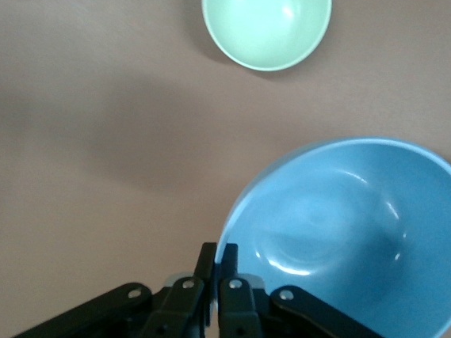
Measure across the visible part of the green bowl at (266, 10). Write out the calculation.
True size ≈ 13.3 cm
Edges: (204, 17), (329, 17)
Size in the image = 329 - 204 = 125 px
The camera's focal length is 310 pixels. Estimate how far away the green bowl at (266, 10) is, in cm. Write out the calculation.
Distance = focal length · true size / size in the image = 310 · 13.3 / 125 = 33.0 cm
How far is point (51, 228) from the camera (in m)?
0.417
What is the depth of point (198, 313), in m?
0.110
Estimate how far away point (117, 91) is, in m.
0.379
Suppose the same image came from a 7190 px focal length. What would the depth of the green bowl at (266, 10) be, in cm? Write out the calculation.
Distance = focal length · true size / size in the image = 7190 · 13.3 / 125 = 765.0 cm
